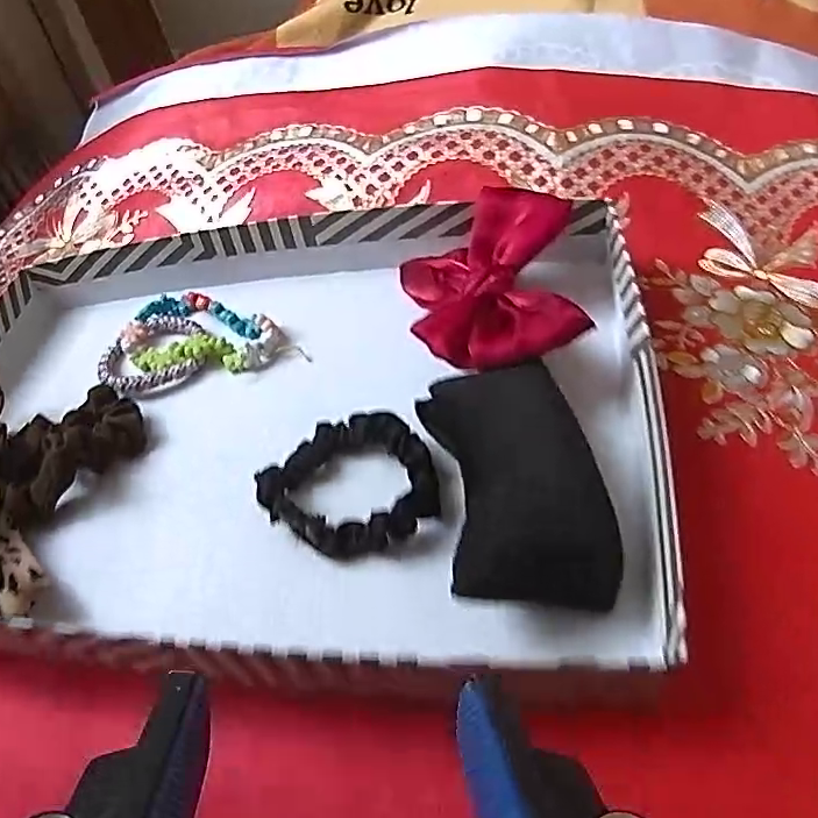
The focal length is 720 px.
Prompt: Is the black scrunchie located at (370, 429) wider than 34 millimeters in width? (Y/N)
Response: Y

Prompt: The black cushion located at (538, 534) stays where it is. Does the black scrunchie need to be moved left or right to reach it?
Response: Right

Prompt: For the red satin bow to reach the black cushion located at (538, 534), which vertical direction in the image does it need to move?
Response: Down

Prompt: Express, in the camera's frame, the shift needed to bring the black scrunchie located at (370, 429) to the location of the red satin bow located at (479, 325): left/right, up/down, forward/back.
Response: Right by 42 millimeters; up by 41 millimeters; back by 7 millimeters

